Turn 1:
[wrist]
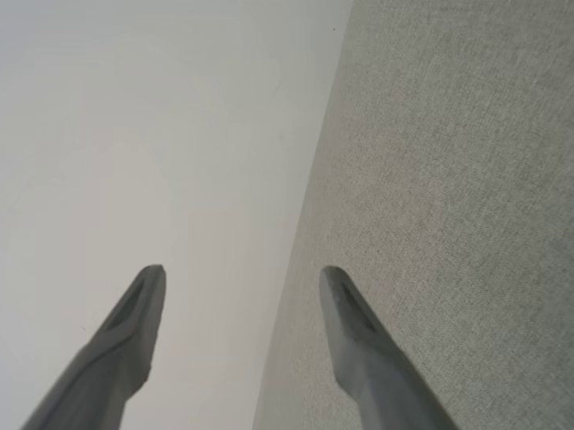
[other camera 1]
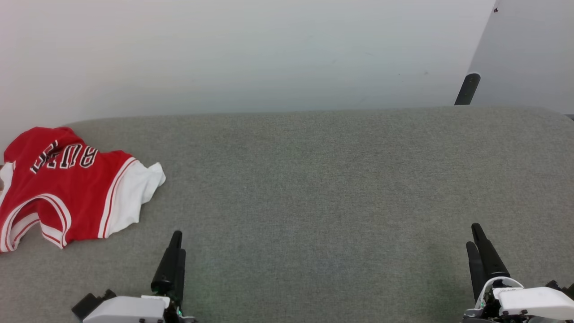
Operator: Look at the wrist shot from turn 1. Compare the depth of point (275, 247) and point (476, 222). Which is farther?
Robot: point (275, 247)
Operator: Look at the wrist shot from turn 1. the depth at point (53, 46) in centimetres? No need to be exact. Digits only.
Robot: 50
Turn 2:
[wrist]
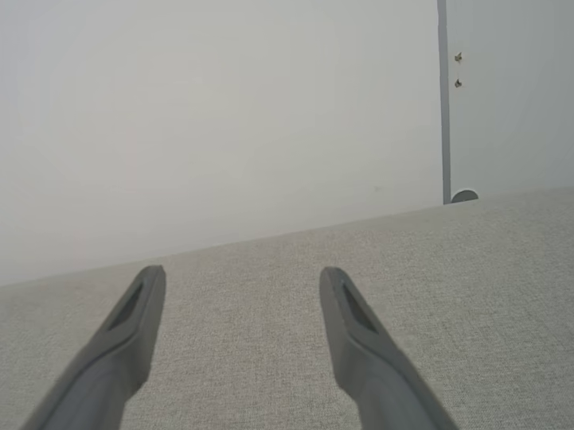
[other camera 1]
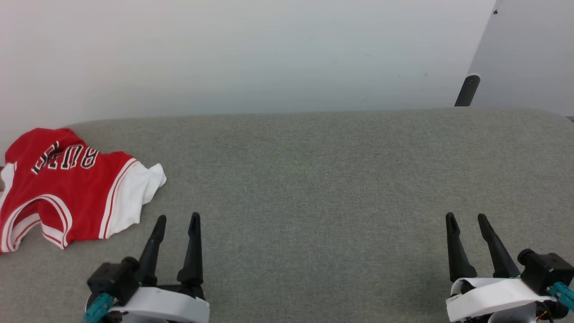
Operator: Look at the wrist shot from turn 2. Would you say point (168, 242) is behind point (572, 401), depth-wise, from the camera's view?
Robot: Yes.
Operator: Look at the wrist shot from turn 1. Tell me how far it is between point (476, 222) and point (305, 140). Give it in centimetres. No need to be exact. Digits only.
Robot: 47
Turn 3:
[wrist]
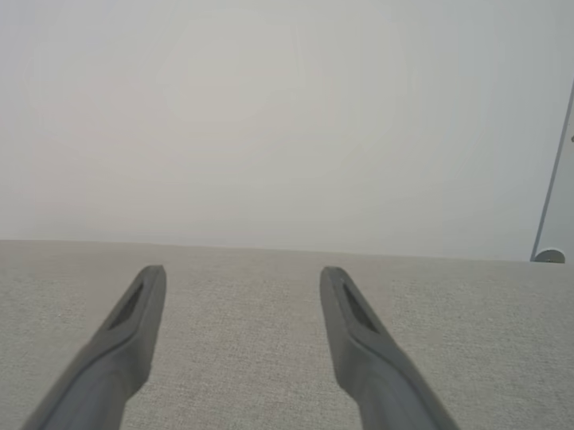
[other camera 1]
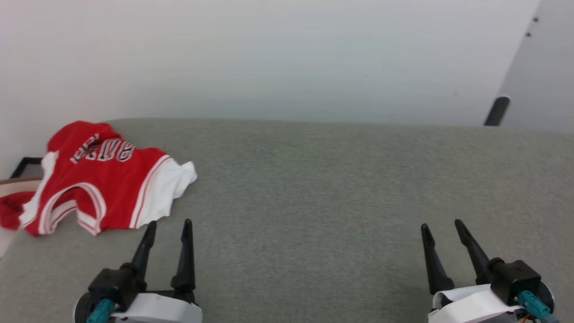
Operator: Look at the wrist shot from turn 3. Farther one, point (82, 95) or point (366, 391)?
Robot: point (82, 95)
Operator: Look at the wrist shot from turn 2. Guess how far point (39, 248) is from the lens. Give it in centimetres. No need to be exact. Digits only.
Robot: 66
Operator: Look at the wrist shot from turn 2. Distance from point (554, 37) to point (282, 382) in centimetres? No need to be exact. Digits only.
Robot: 62
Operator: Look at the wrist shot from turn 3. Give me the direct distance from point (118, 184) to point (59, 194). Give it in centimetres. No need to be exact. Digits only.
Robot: 13
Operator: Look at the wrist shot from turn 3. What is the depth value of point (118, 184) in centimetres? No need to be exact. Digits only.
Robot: 67
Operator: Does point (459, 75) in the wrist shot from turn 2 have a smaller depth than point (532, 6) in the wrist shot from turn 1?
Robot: No.
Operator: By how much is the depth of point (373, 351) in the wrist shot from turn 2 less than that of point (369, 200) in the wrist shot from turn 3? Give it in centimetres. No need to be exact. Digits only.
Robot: 54
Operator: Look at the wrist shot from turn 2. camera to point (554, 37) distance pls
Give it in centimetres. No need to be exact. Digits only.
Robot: 60
